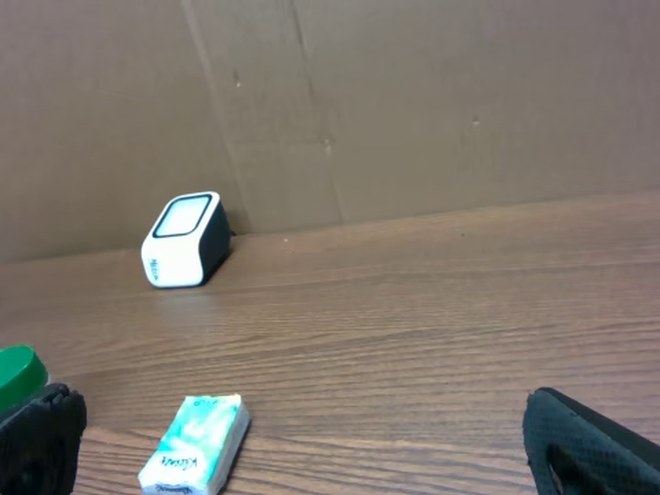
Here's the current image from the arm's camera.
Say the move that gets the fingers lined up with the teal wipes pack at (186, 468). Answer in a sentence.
Move 82 mm to the left and 179 mm down.

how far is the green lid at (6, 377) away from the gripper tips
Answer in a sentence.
I estimate 336 mm.

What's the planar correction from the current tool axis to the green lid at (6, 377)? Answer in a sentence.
The alignment correction needed for the green lid at (6, 377) in the tool frame is 231 mm to the left and 156 mm down.

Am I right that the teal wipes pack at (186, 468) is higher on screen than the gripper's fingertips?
No.

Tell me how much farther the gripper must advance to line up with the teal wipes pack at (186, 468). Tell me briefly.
About 129 mm.

